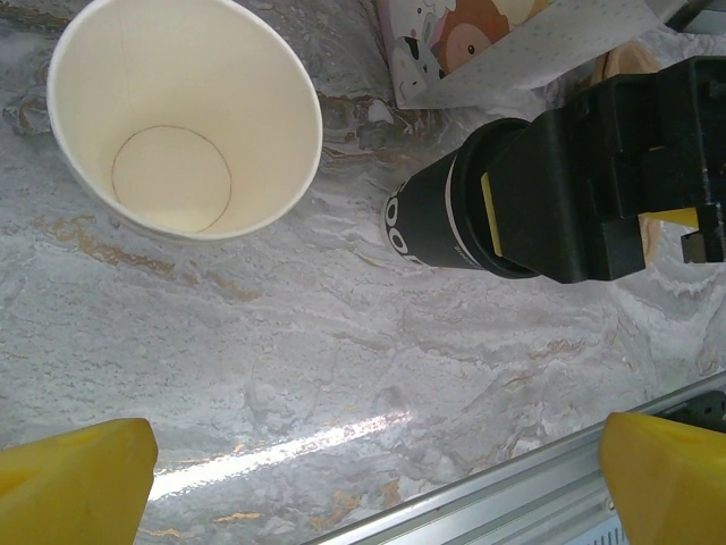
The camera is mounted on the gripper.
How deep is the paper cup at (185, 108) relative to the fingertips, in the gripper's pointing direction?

171 mm

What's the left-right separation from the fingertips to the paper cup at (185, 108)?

left: 97 mm

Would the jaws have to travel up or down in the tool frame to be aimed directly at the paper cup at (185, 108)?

up

